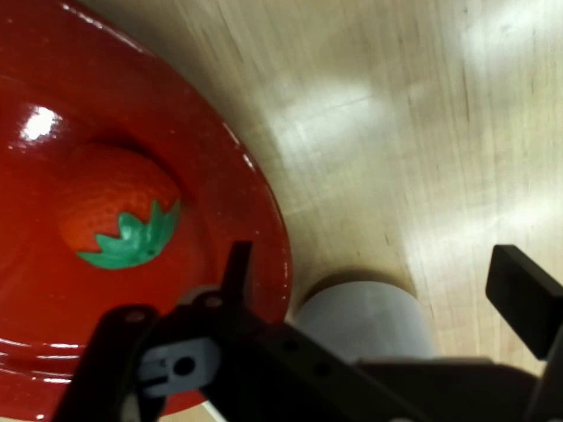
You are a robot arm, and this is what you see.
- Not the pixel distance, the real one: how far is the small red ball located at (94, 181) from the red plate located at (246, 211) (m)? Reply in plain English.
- A straight line from the small red ball located at (94, 181) to the red plate located at (246, 211) would be 0.057 meters long.
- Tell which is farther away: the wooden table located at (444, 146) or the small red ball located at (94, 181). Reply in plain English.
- Between the wooden table located at (444, 146) and the small red ball located at (94, 181), the greater distance from the camera belongs to the wooden table.
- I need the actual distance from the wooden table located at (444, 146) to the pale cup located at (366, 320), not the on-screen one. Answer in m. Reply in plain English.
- Going straight from the wooden table located at (444, 146) to the pale cup located at (366, 320) covers 0.083 meters.
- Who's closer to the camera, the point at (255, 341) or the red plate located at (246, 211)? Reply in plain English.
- The nearer to the camera, of the point at (255, 341) and the red plate located at (246, 211), is the point at (255, 341).
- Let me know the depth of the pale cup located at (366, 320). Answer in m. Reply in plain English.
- The image puts the pale cup located at (366, 320) at a depth of 0.191 meters.
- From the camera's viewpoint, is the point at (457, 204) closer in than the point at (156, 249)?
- no
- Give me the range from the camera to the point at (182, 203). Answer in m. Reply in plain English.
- The distance from the camera to the point at (182, 203) is 0.180 meters.
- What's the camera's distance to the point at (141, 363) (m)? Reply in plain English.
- Along the camera's viewing axis, the point at (141, 363) is 0.094 meters out.
